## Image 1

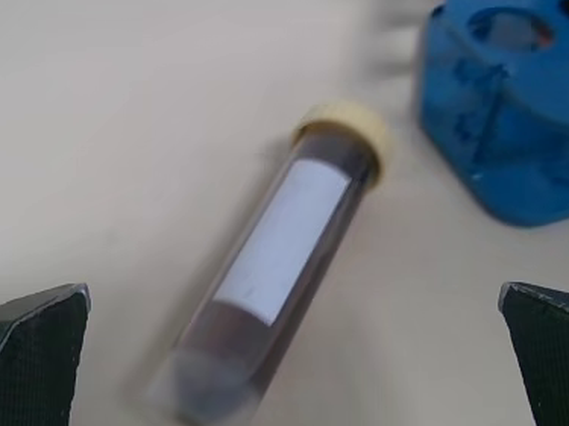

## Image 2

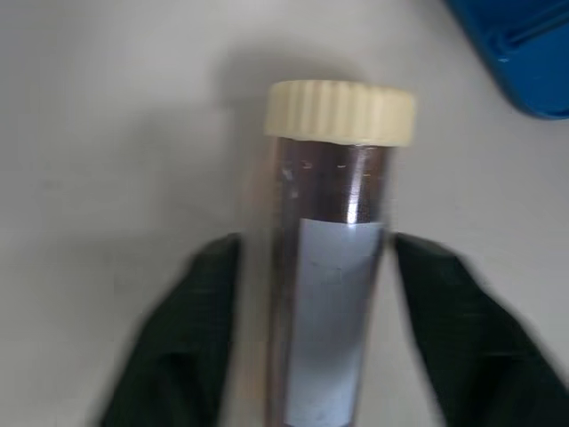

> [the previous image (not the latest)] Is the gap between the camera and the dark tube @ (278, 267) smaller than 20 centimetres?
yes
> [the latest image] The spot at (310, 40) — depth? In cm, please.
9.5
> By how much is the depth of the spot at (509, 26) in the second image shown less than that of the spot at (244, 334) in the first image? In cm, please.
5.7
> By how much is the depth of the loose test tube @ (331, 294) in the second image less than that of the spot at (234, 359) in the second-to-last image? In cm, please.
5.7
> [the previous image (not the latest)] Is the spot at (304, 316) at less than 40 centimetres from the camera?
yes
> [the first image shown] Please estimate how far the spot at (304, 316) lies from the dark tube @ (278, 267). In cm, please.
1.6
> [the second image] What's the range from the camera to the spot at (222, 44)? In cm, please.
9.4
